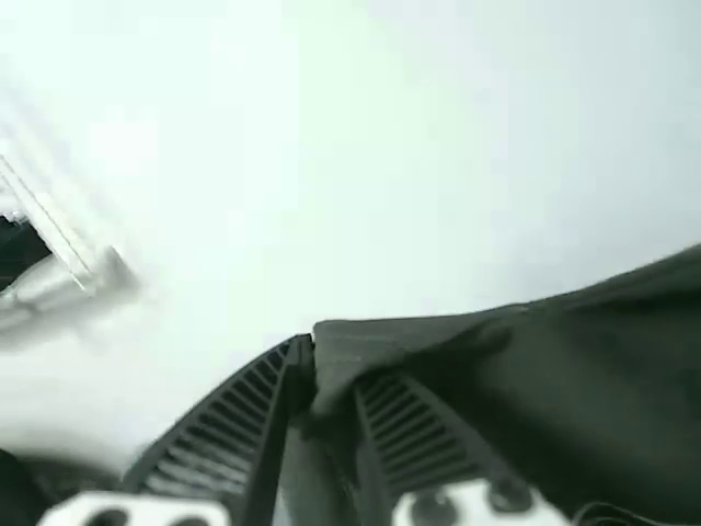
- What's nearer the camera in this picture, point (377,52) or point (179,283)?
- Point (377,52).
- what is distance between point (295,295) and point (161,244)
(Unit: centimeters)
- 16.8 centimeters.
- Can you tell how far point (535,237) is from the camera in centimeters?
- 52.9 centimeters.
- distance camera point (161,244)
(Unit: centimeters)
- 58.4 centimeters.
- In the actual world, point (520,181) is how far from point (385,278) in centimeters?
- 17.8 centimeters.
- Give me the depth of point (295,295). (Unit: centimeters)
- 58.4 centimeters.
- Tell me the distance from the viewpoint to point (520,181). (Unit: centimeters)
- 51.4 centimeters.
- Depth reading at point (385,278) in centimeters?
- 56.5 centimeters.
